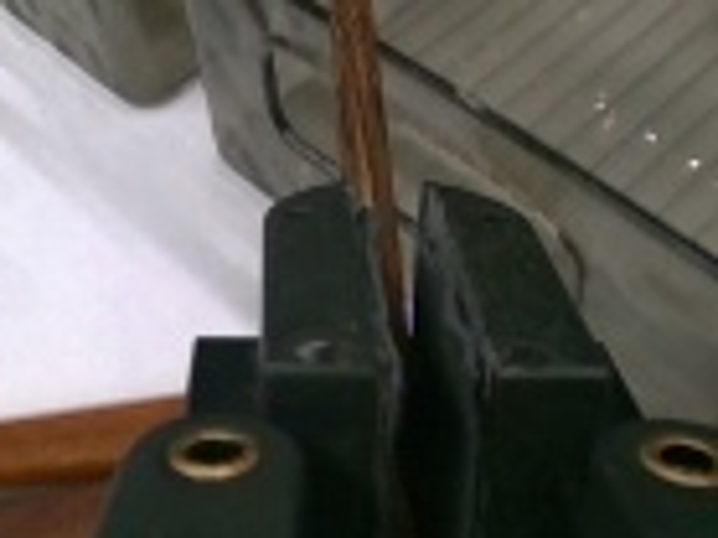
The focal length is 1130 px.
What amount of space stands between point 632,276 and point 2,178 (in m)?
0.179

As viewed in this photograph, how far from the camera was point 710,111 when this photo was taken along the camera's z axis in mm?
294

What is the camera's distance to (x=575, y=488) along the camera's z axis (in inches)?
2.93

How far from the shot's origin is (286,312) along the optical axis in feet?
0.265

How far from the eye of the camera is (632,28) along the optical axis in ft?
1.031

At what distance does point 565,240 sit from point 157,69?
0.475 feet

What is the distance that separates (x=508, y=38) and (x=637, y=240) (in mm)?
144

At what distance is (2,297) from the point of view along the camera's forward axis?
27.4 cm

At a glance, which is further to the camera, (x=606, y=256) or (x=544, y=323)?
(x=606, y=256)

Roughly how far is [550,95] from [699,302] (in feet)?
0.421

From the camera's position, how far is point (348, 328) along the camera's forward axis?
7.9cm

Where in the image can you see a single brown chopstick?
(353,38)

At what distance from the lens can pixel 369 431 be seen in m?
0.075

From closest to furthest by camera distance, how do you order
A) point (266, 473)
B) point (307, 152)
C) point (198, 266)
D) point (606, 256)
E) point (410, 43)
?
point (266, 473) → point (606, 256) → point (307, 152) → point (198, 266) → point (410, 43)

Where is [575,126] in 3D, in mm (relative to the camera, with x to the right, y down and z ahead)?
(55, -37, 293)

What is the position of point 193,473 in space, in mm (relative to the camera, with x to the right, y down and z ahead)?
(-10, 12, 68)

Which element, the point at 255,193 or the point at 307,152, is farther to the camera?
the point at 255,193

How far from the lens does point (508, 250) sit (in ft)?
0.296
